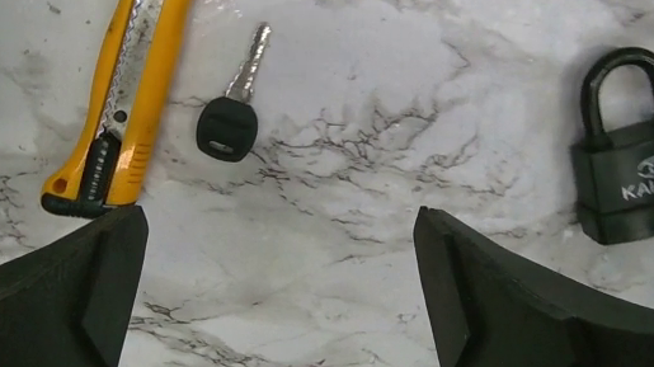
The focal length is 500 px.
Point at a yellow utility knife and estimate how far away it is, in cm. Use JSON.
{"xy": [102, 175], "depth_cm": 21.1}
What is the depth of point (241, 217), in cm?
24.2
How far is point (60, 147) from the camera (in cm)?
22.5
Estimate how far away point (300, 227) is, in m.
0.25
